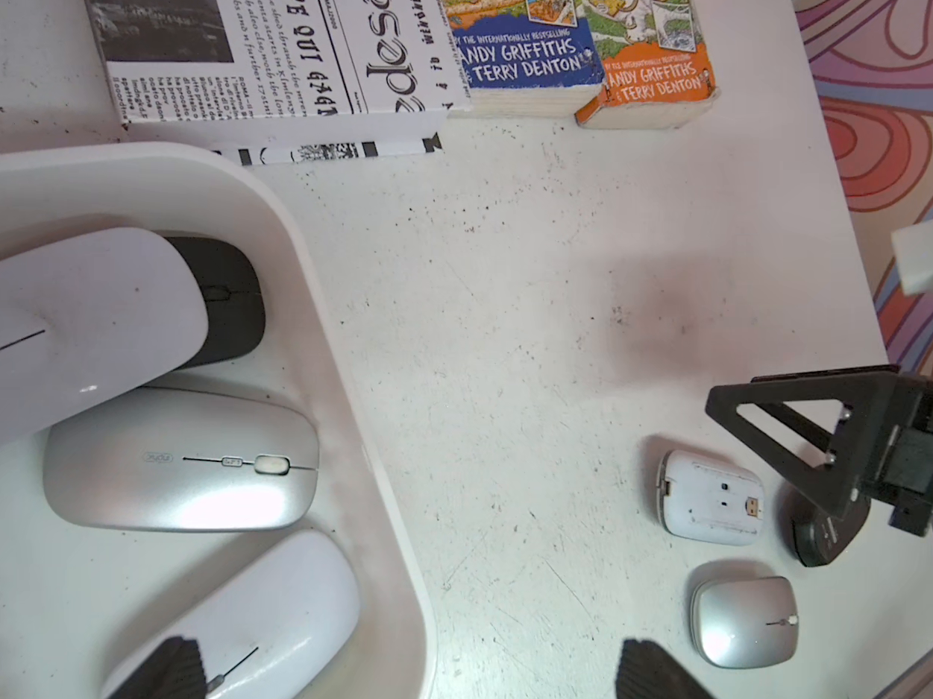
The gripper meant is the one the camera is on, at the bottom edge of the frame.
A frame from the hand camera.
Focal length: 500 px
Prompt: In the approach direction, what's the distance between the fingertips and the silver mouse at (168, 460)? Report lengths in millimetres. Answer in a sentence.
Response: Along the gripper's pointing direction, the silver mouse at (168, 460) lies ahead of the fingertips by 114 mm.

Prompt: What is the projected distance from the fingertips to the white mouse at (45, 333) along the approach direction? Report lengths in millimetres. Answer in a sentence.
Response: The approach depth from the fingertips to the white mouse at (45, 333) is about 113 mm.

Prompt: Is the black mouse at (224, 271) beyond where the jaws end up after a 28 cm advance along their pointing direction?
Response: No

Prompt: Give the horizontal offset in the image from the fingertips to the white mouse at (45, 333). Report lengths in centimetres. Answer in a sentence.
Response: Laterally, the white mouse at (45, 333) lies away from the gripper tips by 14.3 cm to the left.

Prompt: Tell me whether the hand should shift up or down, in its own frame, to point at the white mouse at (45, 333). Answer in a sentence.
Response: In the end effector's frame, the vertical direction toward the white mouse at (45, 333) is up.

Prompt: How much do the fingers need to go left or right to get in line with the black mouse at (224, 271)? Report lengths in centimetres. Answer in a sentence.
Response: For the fingers to line up with the black mouse at (224, 271), the hand should shift 9.6 cm to the left.

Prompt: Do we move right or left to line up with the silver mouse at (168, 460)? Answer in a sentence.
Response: Relative to the gripper, the silver mouse at (168, 460) is on the left.

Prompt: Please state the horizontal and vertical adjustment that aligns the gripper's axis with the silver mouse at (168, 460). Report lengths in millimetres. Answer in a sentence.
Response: To line the gripper up with the silver mouse at (168, 460) in its own frame, it should move 110 mm to the left and 34 mm down.

